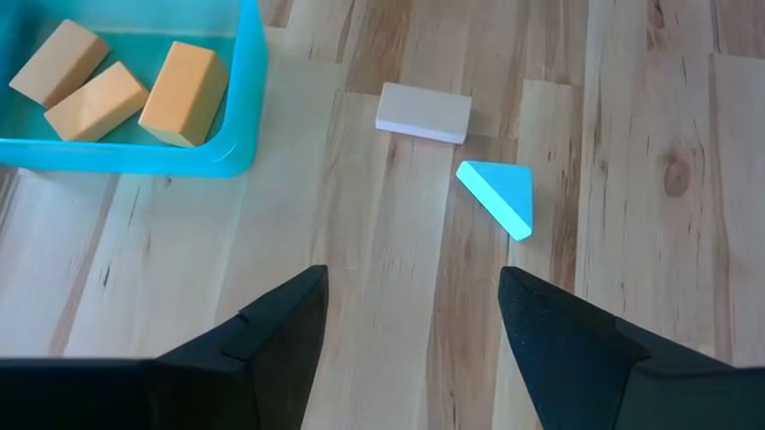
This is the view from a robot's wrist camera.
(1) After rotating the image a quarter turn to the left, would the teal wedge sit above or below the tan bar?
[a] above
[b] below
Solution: a
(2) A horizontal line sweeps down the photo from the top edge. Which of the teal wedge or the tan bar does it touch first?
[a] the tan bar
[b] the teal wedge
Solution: a
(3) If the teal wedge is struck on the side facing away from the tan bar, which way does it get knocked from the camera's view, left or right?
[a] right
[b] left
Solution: b
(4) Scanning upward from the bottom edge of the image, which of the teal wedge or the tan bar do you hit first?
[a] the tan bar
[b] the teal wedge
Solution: b
